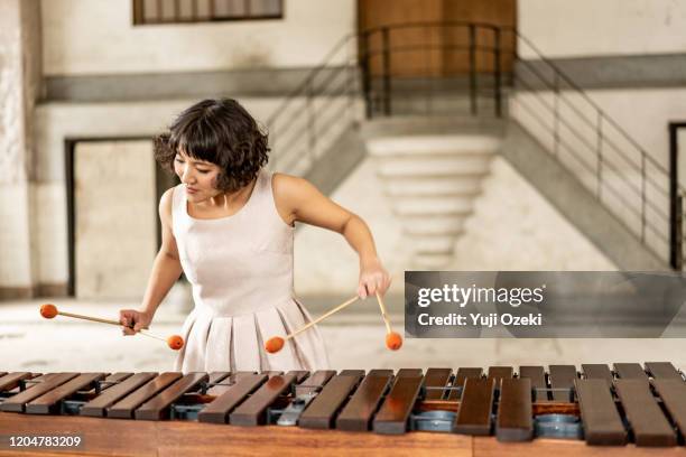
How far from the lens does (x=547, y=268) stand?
8203 mm

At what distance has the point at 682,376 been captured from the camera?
7.68ft

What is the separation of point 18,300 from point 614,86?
6.23 metres

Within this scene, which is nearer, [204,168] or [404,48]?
[204,168]

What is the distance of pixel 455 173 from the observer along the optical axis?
26.2ft

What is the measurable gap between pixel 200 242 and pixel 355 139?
19.0 feet

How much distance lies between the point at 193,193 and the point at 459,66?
24.1 feet

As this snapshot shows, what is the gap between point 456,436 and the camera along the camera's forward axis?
1908mm

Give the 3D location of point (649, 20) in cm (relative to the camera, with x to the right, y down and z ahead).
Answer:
(287, -195, 892)

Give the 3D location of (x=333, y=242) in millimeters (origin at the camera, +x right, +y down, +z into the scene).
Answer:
(-87, 127, 8664)

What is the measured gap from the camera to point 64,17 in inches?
386

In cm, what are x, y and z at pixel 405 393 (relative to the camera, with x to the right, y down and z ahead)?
(14, 37, 212)

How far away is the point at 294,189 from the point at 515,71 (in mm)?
6974

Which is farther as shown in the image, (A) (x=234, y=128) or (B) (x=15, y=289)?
(B) (x=15, y=289)

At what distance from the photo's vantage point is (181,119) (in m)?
2.33

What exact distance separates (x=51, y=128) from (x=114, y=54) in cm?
101

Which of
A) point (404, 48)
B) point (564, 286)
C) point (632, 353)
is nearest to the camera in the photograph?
point (632, 353)

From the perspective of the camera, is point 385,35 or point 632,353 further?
point 385,35

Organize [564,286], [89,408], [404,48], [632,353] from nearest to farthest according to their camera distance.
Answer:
[89,408] < [632,353] < [564,286] < [404,48]

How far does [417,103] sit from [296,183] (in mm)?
6660

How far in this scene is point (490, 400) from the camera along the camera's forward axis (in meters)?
2.05

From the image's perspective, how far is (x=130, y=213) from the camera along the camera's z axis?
9.70m

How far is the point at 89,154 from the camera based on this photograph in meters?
9.74
